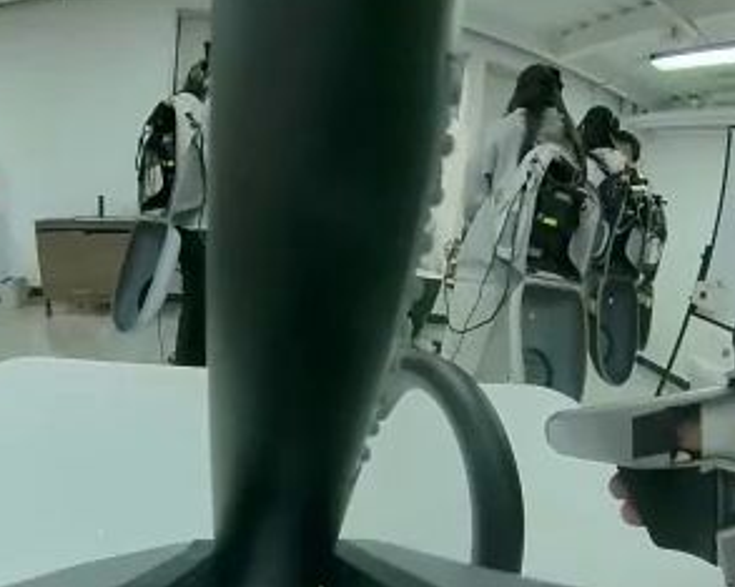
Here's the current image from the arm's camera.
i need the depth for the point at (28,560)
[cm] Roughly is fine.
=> 36 centimeters
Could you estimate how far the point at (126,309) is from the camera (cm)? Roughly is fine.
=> 119 centimeters
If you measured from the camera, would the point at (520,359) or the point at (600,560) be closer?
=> The point at (600,560)
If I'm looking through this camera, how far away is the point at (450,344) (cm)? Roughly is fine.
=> 130 centimeters
